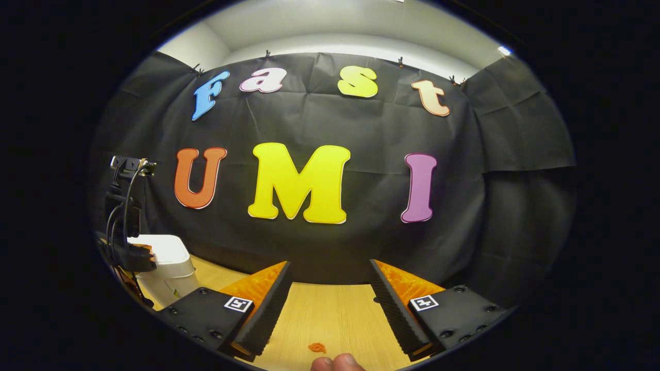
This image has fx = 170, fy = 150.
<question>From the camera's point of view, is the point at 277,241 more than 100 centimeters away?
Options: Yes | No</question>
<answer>No</answer>
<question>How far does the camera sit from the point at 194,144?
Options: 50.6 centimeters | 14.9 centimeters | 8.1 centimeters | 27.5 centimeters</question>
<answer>50.6 centimeters</answer>
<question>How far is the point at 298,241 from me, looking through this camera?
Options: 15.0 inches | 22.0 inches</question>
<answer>22.0 inches</answer>
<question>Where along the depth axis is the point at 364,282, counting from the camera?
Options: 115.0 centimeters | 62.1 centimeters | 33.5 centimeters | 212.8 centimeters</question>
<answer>62.1 centimeters</answer>
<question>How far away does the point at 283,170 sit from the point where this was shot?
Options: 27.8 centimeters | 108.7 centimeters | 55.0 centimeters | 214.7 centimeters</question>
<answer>55.0 centimeters</answer>
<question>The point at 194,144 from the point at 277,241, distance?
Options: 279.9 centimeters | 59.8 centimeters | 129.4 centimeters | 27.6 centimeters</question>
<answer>59.8 centimeters</answer>
